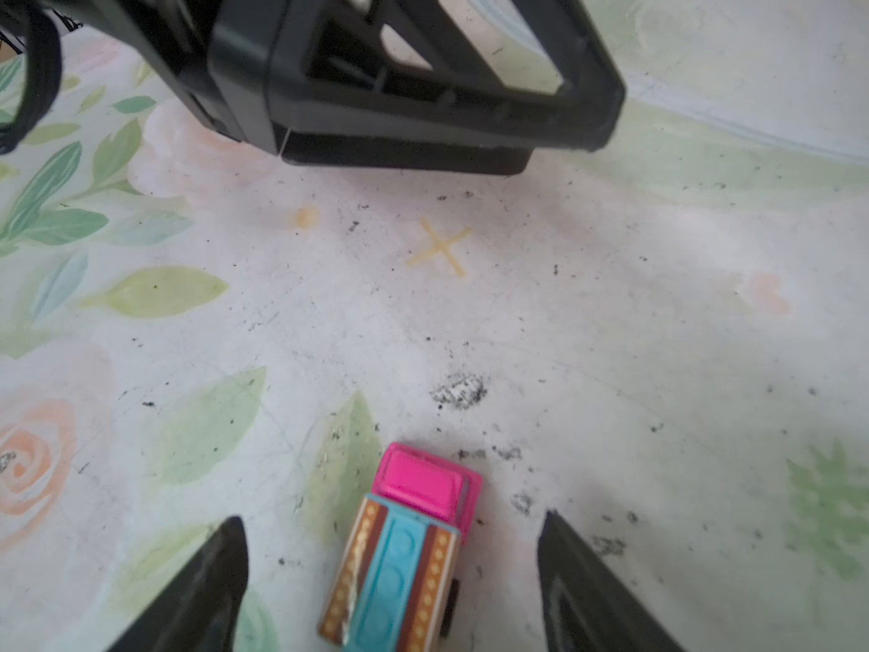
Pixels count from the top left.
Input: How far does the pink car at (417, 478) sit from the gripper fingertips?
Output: 1.5 centimeters
